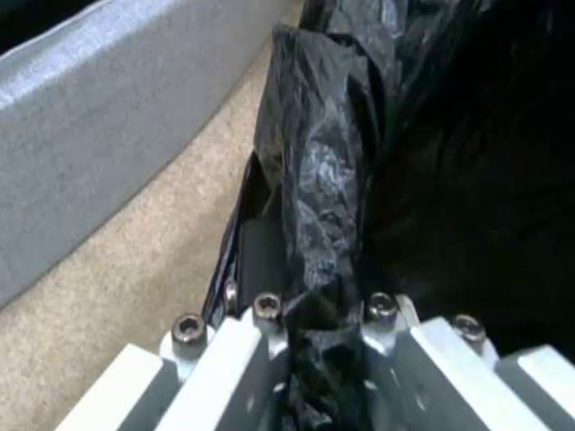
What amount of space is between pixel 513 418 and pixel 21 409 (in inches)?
16.98

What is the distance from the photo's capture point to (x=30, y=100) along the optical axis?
339mm

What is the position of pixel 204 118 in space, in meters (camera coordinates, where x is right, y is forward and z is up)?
(-0.118, 0.564, 0.104)

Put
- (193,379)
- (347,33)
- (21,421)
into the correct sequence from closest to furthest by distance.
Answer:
(193,379) → (347,33) → (21,421)

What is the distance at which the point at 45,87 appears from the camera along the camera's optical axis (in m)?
0.346

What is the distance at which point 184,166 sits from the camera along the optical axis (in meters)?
0.538

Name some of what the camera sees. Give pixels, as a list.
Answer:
- black bag (327, 188)

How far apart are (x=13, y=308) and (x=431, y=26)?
461 mm

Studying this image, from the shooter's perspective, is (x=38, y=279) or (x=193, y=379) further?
(x=38, y=279)

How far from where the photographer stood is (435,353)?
0.286 feet

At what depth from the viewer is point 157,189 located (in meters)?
0.514

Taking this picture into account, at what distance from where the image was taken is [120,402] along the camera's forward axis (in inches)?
3.03

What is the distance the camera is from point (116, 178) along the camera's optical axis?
0.460 m

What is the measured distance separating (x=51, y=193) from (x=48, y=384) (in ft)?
0.475

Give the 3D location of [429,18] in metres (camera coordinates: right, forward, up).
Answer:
(0.047, 0.136, 0.049)

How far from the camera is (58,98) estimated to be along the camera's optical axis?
1.182 ft

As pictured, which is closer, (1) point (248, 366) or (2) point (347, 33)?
(1) point (248, 366)

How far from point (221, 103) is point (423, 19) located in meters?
0.487
